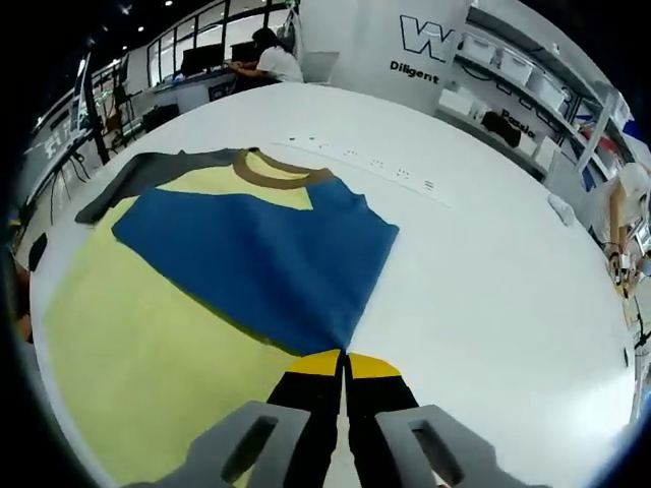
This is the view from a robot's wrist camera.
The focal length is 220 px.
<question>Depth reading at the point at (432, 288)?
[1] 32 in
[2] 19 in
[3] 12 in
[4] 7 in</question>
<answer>4</answer>
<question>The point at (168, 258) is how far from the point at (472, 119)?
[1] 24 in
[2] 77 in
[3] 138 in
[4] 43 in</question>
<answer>2</answer>
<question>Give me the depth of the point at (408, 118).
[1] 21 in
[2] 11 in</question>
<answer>1</answer>
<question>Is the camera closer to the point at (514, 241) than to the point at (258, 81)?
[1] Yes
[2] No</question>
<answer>1</answer>
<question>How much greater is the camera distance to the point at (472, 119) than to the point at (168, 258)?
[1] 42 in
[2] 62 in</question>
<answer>1</answer>
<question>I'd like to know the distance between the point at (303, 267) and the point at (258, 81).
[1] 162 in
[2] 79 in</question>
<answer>2</answer>
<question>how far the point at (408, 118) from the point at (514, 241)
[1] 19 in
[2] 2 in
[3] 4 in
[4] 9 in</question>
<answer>1</answer>
